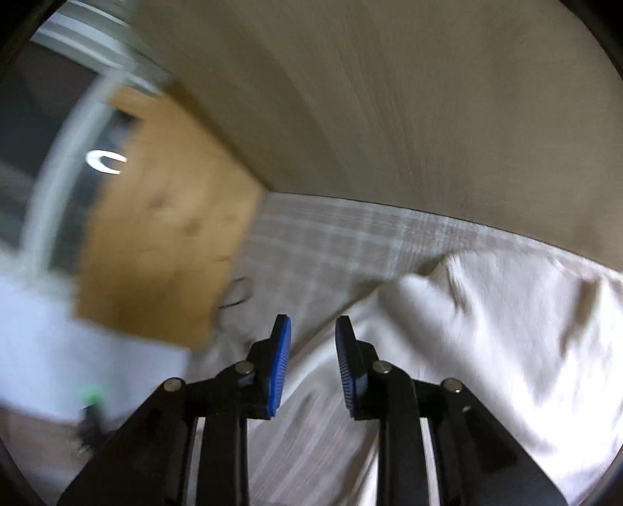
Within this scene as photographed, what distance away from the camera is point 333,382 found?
0.204m

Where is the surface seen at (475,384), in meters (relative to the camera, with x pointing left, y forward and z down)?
(-0.128, 0.136, 0.098)

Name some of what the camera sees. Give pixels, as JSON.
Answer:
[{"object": "plain beige wall", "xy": [389, 97]}, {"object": "brown wooden panel", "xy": [164, 249]}, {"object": "striped sheet", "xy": [331, 241]}]

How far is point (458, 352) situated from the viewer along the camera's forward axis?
153 mm

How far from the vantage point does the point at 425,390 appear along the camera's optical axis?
65 mm

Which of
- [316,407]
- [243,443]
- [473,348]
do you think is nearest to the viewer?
[243,443]

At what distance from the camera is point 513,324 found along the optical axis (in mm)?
133

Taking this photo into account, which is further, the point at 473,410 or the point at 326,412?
the point at 326,412

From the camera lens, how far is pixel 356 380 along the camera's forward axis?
71 mm

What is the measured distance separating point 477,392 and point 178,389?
0.198m

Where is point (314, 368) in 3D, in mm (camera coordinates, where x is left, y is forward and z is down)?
(-2, 220, 108)

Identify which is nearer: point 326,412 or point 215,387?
point 215,387

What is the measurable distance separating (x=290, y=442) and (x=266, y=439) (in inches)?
1.47

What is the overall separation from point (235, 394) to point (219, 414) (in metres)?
0.010

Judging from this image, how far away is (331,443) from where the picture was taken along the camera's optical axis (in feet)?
0.596

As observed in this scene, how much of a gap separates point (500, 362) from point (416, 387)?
0.439ft

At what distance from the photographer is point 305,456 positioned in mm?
189

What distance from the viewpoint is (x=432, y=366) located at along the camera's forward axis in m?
0.162
